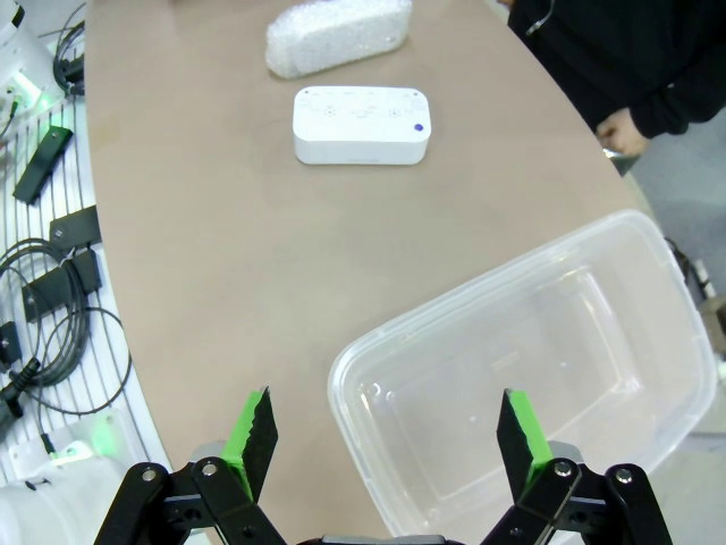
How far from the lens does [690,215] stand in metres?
1.547

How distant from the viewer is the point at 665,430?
302mm

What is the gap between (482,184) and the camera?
426 millimetres

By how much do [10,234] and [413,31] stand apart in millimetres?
719

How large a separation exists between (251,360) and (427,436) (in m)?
0.175

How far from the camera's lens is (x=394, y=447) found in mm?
351

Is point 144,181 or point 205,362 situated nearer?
point 205,362

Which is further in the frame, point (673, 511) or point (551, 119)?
point (673, 511)

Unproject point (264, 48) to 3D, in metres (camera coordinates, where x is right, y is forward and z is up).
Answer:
(-0.127, 0.461, 0.298)

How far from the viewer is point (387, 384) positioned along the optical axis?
0.365 meters

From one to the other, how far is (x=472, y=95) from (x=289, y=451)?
44.1cm

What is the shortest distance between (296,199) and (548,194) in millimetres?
278

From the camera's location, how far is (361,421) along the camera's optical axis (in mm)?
279

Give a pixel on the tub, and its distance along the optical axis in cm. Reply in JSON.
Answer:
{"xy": [477, 298], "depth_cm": 29.3}

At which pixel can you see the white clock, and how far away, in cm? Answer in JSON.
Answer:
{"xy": [361, 126], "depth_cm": 38.1}

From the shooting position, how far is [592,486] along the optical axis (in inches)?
3.29

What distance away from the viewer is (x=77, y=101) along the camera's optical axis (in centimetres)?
59.9

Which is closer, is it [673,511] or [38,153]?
[38,153]

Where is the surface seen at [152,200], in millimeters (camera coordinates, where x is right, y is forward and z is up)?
(-227, 399, 87)
